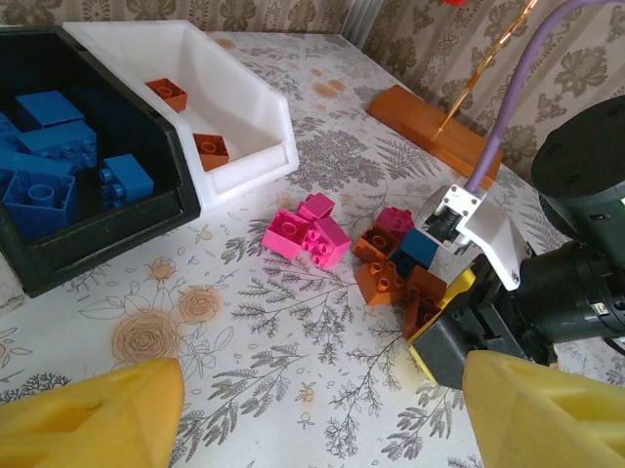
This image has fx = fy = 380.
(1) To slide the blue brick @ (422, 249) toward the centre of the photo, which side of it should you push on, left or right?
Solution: right
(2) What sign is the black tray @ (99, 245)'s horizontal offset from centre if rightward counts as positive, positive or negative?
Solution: negative
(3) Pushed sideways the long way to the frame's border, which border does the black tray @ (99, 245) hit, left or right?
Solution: right
